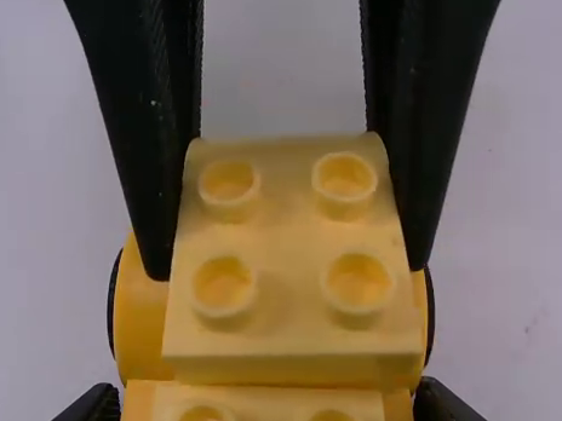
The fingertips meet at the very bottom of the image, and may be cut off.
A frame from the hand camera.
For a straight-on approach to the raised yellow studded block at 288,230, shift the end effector zero centimetres right and four centimetres up.
